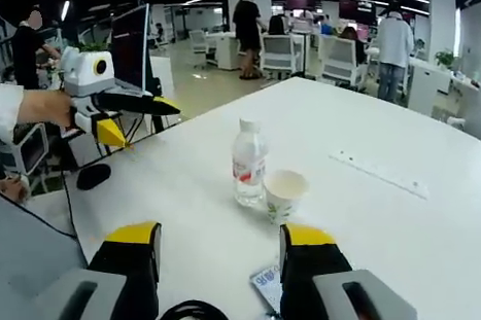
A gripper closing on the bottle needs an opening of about 53 millimeters.
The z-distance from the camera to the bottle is 342 millimeters.
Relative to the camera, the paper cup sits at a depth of 332 millimeters.
